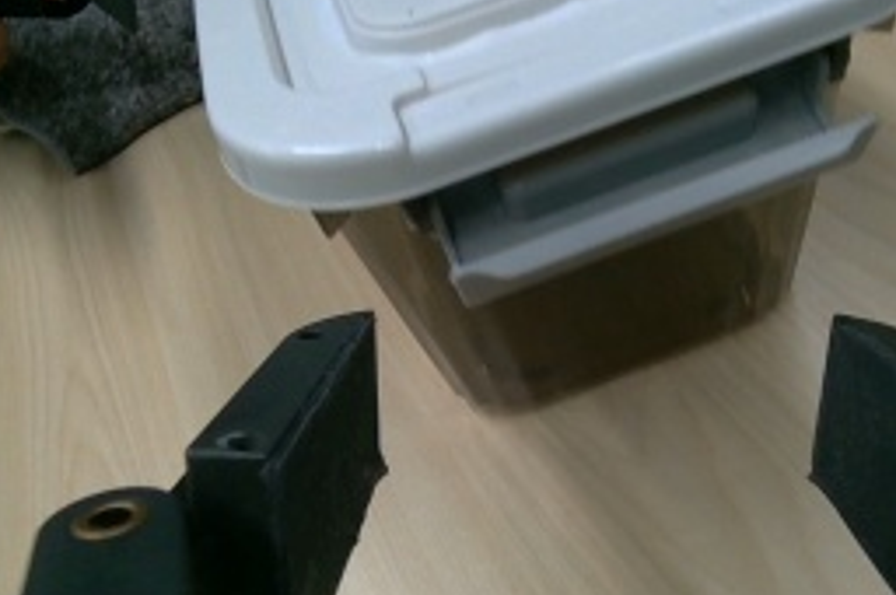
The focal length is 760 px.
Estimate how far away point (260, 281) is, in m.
0.33
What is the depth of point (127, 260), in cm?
35.3
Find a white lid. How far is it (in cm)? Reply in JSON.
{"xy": [418, 54], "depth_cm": 16.8}
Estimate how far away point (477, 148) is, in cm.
14.5
